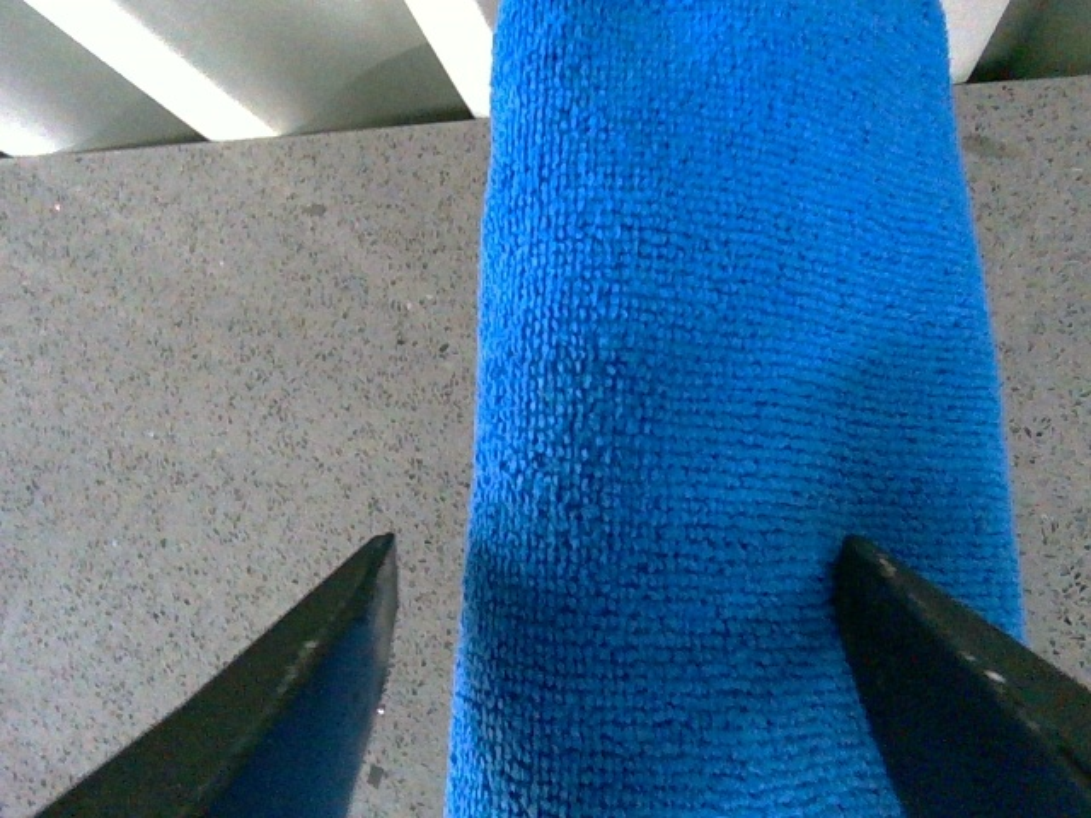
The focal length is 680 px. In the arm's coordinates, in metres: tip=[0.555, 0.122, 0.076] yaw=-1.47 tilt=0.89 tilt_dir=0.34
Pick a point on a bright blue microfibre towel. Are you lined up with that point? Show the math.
Bright blue microfibre towel: at (733, 411)
Where the gripper would land if lowered straight down: (604, 562)
Error right in the picture ≈ 0.020 m
Error up in the picture ≈ 0.020 m
Picture right, in the arm's axes = (cos(yaw), sin(yaw)) = (cos(-1.47), sin(-1.47)) = (0.101, -0.995)
Picture up, in the arm's axes = (-sin(yaw), cos(yaw)) = (0.995, 0.101)
Move = error right · picture right + error up · picture up = 0.020 · (0.101, -0.995) + 0.020 · (0.995, 0.101) = (0.022, -0.018) m
Target = tip + move = (0.555, 0.122) + (0.022, -0.018) = (0.577, 0.104) m
Length of the move = √(0.022² + (-0.018)²) = 0.028 m
Lined up (within 0.02 m)? 0.028 ≥ 0.02, so no
